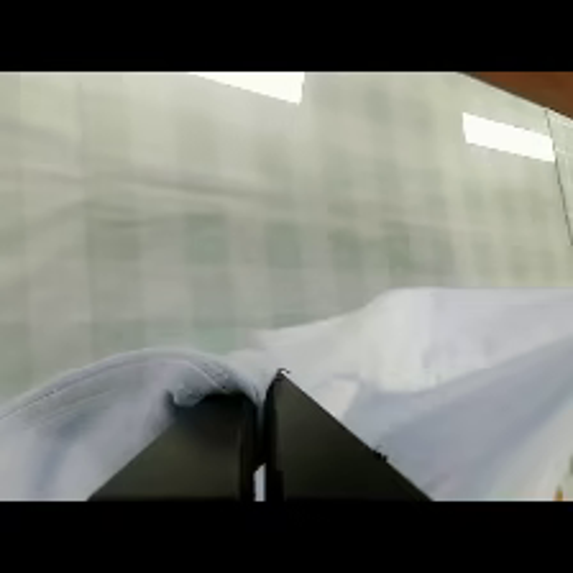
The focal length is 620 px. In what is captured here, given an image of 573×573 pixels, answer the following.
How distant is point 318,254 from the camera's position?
1.772 ft

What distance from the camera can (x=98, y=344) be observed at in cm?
39.7

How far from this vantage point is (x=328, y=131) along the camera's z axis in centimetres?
58.1

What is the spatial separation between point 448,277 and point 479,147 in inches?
7.85

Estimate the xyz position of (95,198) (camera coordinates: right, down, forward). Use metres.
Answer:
(-0.116, -0.067, 0.417)

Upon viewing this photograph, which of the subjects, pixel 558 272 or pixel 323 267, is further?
pixel 558 272

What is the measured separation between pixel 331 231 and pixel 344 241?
0.017m

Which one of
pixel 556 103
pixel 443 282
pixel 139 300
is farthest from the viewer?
pixel 556 103

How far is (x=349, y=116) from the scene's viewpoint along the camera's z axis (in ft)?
1.982

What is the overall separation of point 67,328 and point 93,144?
0.131m

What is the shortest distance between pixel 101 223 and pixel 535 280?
0.576 metres

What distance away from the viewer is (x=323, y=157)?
56.9 cm

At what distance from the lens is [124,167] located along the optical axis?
0.436 metres

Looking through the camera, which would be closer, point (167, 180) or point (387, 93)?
point (167, 180)

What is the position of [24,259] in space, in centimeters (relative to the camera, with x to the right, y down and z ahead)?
(-14.9, -2.3, 37.8)

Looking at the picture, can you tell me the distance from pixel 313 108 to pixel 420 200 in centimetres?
16.1

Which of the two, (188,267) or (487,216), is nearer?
(188,267)

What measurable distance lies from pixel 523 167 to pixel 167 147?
54.4 centimetres

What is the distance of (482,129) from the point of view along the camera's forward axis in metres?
0.762

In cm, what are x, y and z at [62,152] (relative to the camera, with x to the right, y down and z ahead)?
(-13.6, -9.6, 40.9)

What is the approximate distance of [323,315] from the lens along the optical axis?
52.7cm

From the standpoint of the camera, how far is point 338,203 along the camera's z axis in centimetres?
57.0

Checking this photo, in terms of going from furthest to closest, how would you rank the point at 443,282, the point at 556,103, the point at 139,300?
the point at 556,103, the point at 443,282, the point at 139,300
